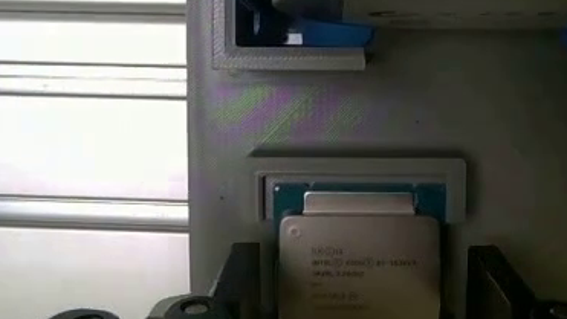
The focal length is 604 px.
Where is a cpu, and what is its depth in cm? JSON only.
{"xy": [358, 283], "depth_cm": 15.4}
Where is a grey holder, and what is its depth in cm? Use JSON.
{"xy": [361, 171], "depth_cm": 15.8}
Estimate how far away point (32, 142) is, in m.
0.177
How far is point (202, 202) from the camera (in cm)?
16.9
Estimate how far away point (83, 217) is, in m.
0.178
